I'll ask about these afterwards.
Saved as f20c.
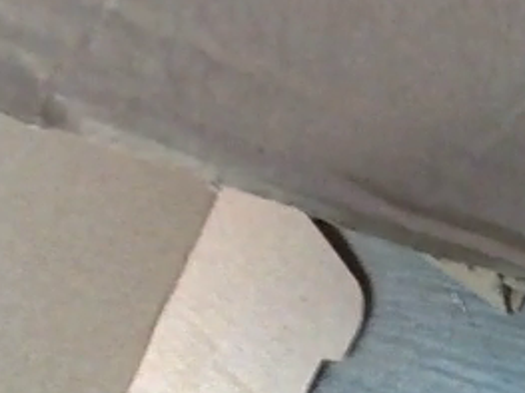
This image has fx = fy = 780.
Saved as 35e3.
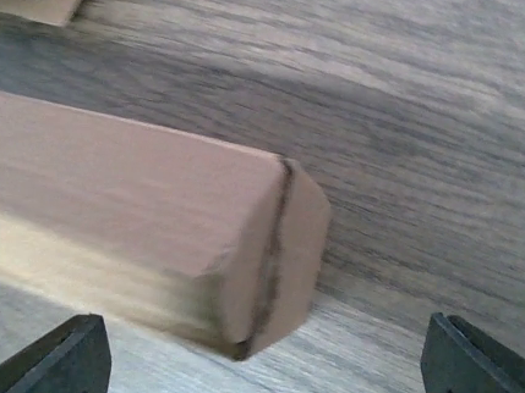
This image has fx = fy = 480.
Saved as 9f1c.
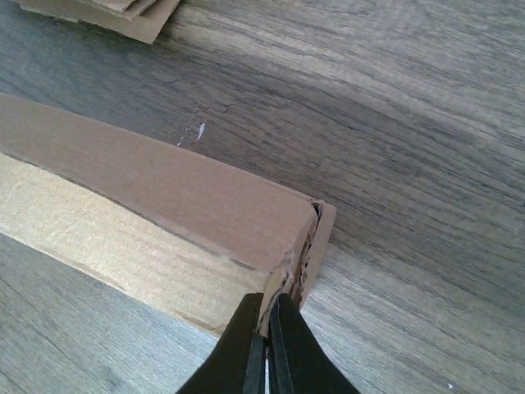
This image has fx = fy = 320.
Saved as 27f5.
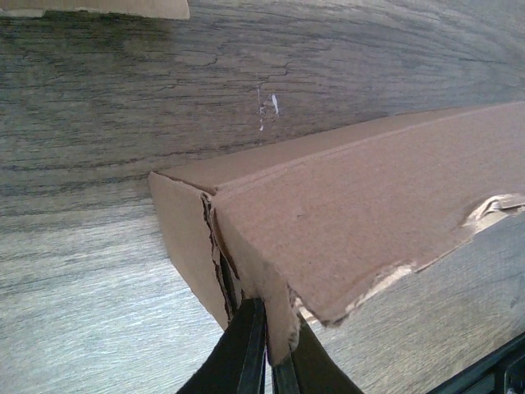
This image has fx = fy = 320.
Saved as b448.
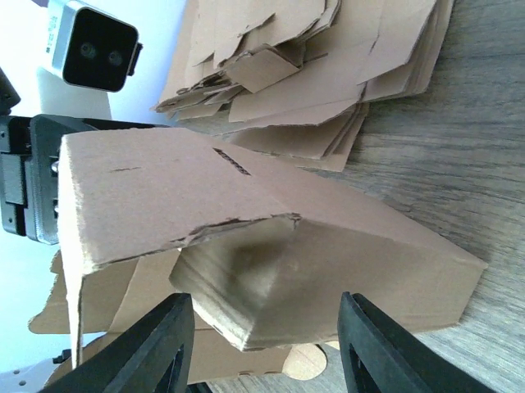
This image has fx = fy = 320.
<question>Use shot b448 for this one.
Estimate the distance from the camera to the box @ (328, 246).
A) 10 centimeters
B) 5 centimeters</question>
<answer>A) 10 centimeters</answer>
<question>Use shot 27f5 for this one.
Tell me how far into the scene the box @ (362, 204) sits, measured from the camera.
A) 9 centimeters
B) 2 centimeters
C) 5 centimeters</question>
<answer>A) 9 centimeters</answer>
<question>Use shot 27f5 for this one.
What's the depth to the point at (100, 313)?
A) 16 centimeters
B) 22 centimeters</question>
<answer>A) 16 centimeters</answer>
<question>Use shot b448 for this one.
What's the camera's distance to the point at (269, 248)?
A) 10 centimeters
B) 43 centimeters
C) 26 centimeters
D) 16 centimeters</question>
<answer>A) 10 centimeters</answer>
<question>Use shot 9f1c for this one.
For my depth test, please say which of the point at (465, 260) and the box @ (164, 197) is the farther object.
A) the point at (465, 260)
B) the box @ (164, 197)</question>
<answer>A) the point at (465, 260)</answer>
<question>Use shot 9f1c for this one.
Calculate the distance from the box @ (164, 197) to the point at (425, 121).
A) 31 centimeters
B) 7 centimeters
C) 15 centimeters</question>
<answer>C) 15 centimeters</answer>
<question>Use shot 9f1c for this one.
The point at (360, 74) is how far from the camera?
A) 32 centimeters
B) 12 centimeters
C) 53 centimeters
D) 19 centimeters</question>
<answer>D) 19 centimeters</answer>
